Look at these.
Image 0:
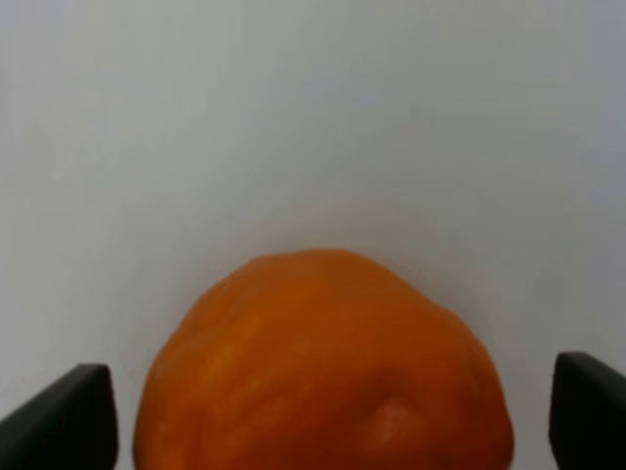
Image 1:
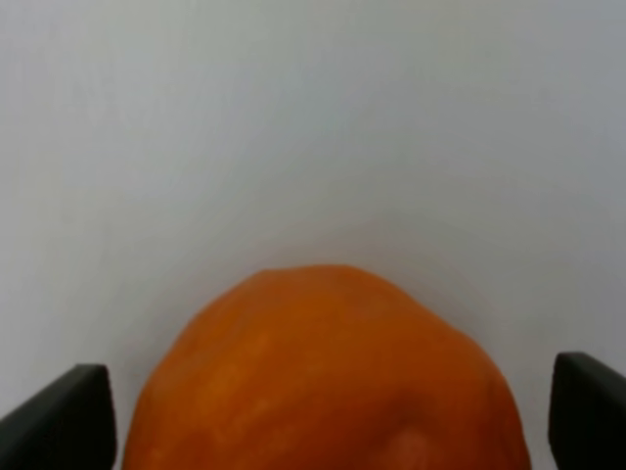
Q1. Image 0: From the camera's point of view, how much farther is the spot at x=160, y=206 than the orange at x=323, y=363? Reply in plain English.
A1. Relative to the orange at x=323, y=363, the spot at x=160, y=206 is further back by 46 millimetres.

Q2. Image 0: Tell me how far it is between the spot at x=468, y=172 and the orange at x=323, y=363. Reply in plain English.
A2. The spot at x=468, y=172 and the orange at x=323, y=363 sit about 69 millimetres from each other.

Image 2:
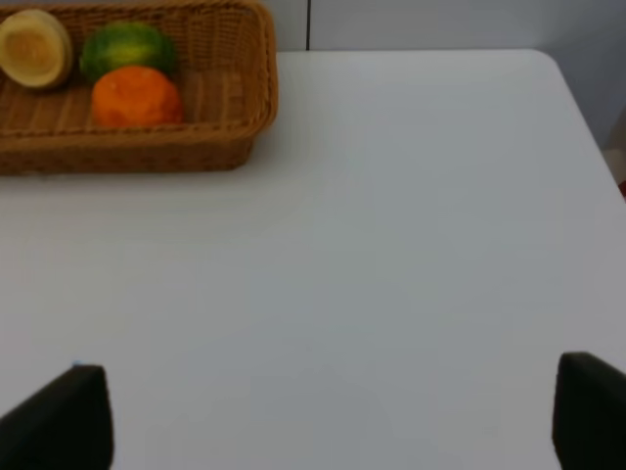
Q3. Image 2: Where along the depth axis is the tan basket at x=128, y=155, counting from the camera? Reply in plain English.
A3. The z-distance from the camera to the tan basket at x=128, y=155 is 500 millimetres.

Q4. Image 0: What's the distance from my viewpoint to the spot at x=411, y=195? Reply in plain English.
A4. The distance between the lens and the spot at x=411, y=195 is 143 millimetres.

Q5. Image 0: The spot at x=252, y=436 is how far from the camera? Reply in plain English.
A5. The distance from the camera to the spot at x=252, y=436 is 95 millimetres.

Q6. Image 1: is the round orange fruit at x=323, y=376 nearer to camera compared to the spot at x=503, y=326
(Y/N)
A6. Y

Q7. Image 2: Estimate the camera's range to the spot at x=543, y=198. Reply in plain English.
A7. Measured from the camera, the spot at x=543, y=198 is 519 millimetres away.

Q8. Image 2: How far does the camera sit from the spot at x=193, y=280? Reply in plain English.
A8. The spot at x=193, y=280 appears at a camera distance of 455 millimetres.

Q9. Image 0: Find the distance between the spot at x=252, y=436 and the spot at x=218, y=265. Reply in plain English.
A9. Between the spot at x=252, y=436 and the spot at x=218, y=265, the distance is 57 millimetres.

